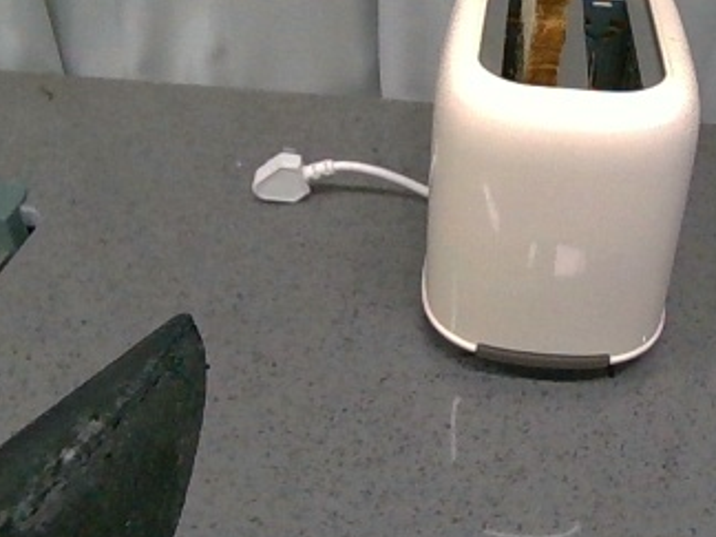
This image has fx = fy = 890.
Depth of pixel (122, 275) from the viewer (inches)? 22.2 inches.
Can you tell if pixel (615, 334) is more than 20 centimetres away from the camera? Yes.
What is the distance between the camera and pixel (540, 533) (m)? 0.403 metres.
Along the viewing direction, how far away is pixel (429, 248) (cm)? 46.4 centimetres.
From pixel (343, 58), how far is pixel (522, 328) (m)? 0.352 metres.
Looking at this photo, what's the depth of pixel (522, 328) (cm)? 44.8 centimetres.
